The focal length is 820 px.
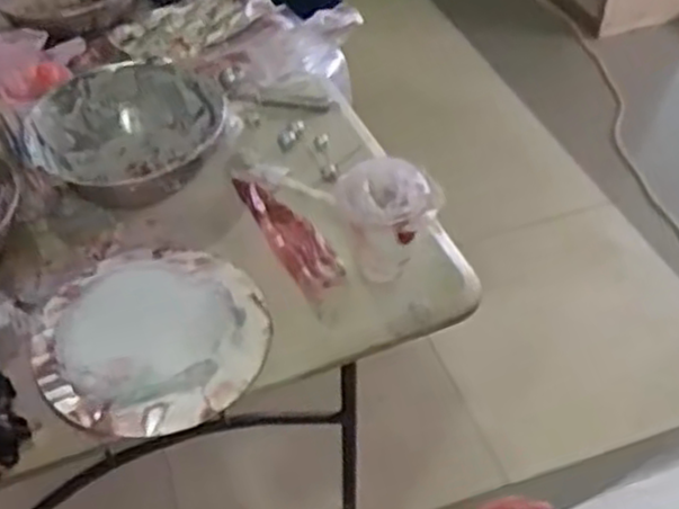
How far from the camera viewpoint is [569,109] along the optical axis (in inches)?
94.41

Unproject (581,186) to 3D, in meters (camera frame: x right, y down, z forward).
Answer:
(0.571, -0.161, 1.972)

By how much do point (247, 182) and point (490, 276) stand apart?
1.066 metres

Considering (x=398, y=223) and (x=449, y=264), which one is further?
(x=449, y=264)

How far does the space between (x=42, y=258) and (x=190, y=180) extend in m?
0.205

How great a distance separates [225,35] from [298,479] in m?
0.744

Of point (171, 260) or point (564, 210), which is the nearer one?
point (171, 260)

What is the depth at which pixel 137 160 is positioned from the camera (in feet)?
3.466

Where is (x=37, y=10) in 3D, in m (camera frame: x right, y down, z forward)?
(-0.450, -0.364, 1.207)

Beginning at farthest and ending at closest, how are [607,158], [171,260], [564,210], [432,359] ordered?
[607,158] → [564,210] → [432,359] → [171,260]

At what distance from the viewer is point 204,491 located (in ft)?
4.587

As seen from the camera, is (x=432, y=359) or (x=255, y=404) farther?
(x=432, y=359)

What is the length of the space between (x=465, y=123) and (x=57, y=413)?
1.398 meters

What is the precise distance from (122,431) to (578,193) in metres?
1.452

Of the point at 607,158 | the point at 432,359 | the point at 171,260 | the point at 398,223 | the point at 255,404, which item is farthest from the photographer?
the point at 607,158

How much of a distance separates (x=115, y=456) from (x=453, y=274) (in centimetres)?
53.2

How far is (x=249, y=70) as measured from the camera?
1.157 metres

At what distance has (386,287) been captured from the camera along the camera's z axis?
35.64 inches

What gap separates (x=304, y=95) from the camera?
115.6 centimetres

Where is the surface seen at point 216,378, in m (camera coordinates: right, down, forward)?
(-0.123, 0.125, 0.823)

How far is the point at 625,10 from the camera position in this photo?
2.535 metres

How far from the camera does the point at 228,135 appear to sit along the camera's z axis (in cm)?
107.0

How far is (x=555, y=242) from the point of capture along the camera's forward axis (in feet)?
6.515
